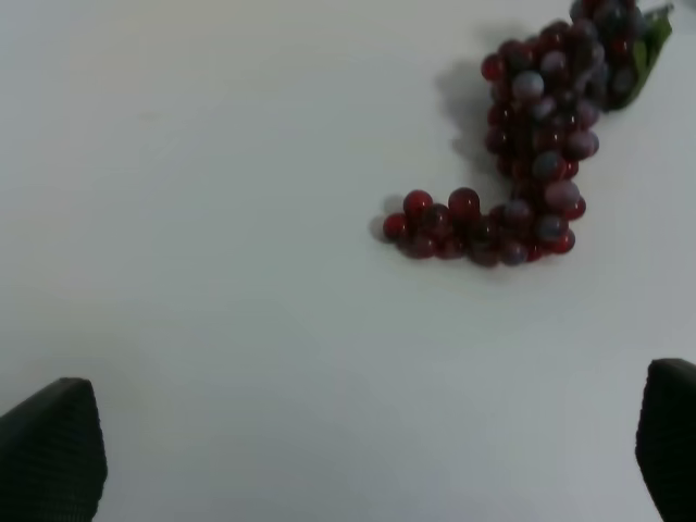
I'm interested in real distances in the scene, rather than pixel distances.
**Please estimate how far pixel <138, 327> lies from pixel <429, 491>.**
Looks like 182 millimeters.

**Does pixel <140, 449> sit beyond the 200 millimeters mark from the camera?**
yes

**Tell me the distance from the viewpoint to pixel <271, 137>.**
Approximately 438 millimeters.

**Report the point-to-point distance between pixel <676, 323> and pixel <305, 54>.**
It's about 301 millimeters.

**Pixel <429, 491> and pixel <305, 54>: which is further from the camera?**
Pixel <305, 54> is further.

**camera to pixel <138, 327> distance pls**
I'd say 374 millimeters.

